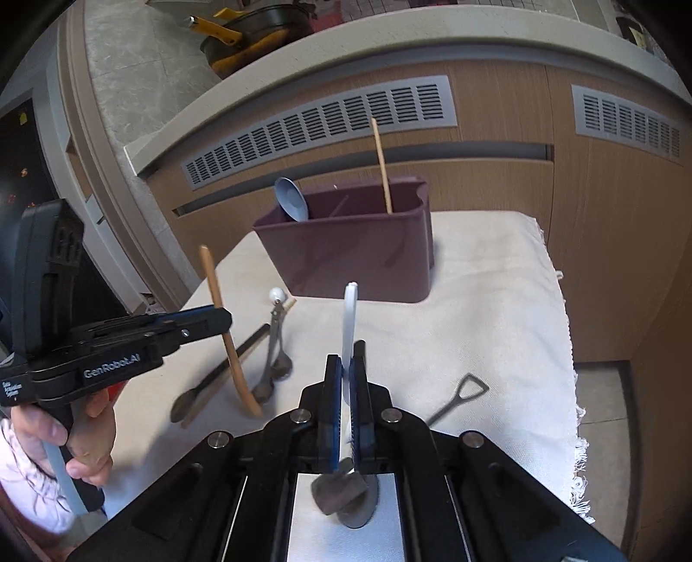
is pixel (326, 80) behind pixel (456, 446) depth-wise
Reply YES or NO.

YES

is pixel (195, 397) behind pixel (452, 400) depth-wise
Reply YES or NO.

YES

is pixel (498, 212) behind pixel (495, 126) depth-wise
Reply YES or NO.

YES

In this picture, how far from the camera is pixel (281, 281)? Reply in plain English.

Somewhere near 0.370 meters.

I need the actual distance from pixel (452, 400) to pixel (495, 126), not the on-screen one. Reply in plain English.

Around 0.357 meters, point to point.

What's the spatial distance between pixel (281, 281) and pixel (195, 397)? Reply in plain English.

0.197 meters or so.

